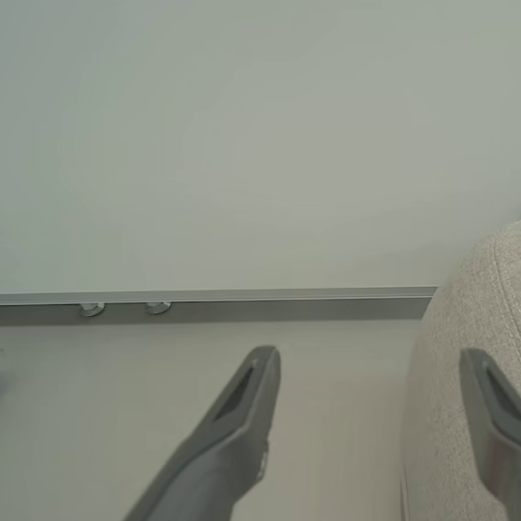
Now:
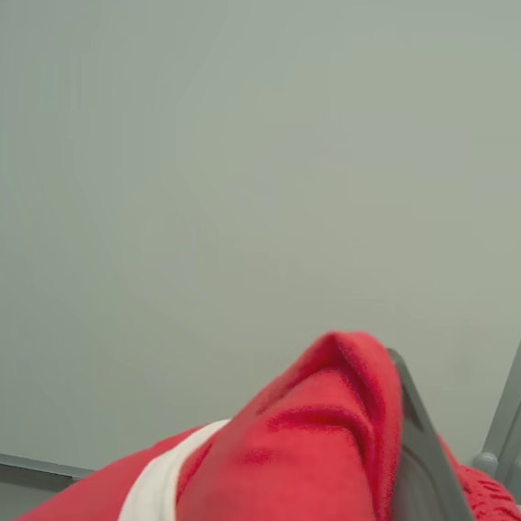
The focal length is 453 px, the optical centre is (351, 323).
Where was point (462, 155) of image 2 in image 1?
out of view
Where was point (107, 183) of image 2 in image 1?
out of view
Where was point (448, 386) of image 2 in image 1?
[494, 99]
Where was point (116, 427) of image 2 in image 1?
[99, 239]
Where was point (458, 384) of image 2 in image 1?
[508, 93]
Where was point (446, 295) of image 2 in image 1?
out of view
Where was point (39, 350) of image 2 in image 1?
out of view
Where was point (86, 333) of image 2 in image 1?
[11, 122]
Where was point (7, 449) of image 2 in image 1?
out of view
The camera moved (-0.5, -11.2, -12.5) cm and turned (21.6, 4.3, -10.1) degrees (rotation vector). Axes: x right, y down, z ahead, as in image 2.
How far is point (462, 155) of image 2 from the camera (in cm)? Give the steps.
In image 1: out of view, so can't triangulate
Depth ~ 55.6 cm
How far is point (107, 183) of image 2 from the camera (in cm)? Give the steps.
In image 1: out of view, so can't triangulate
Depth ~ 56.7 cm
